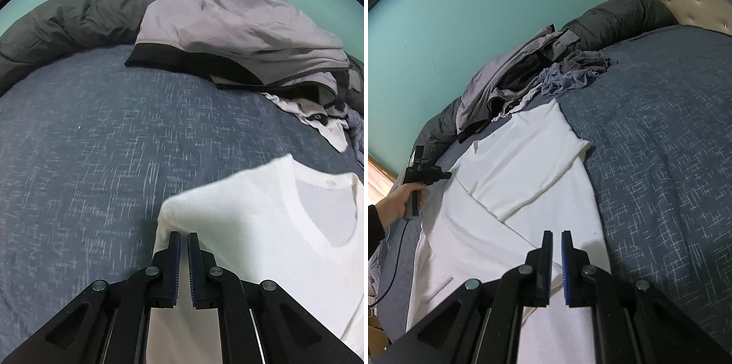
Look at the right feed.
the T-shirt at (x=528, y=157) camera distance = 11 inches
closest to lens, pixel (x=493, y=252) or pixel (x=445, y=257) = Pixel (x=493, y=252)
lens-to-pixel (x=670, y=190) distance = 5 inches
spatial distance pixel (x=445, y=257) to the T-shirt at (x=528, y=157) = 9 inches
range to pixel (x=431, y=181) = 17 inches
